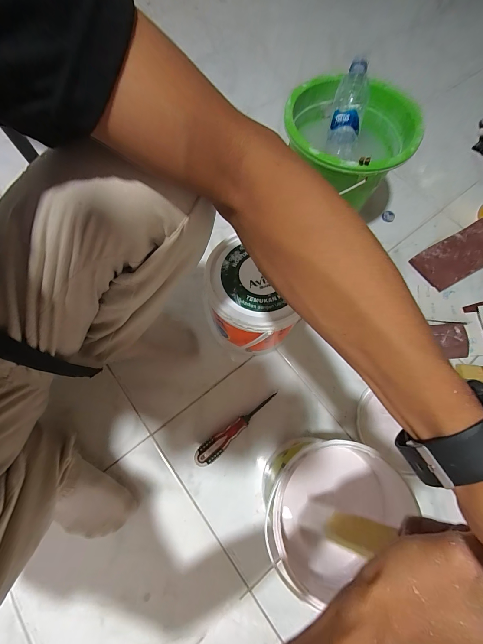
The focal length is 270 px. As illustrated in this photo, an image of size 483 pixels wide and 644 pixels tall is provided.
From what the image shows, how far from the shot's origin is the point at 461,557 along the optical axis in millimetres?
170

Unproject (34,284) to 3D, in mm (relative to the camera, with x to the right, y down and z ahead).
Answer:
(-204, -37, 270)

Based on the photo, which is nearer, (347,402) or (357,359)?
(357,359)

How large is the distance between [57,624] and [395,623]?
53.8cm

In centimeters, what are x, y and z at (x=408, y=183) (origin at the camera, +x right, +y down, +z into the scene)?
(45.8, -38.0, 75.0)

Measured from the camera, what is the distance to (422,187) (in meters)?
0.767

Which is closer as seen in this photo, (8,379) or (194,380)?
(8,379)

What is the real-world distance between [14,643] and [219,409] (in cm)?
45.4

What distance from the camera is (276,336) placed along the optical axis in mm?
479

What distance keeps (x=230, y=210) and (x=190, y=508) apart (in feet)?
1.678

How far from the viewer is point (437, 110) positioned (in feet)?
3.540

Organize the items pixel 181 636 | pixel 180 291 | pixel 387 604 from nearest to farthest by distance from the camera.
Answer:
pixel 387 604
pixel 181 636
pixel 180 291

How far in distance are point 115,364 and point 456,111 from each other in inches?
61.62

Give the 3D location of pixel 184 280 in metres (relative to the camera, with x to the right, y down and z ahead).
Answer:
(-0.137, -0.098, 0.650)

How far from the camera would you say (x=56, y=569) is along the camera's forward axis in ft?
1.464

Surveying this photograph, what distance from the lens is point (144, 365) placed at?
55.1 cm

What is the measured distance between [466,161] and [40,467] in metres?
1.271

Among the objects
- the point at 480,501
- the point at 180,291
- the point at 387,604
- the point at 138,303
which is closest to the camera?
the point at 480,501

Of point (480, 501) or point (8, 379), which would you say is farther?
point (8, 379)

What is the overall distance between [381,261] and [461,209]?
2.848ft

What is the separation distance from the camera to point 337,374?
576 mm

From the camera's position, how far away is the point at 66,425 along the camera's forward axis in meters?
0.501

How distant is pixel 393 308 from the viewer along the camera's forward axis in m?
0.154
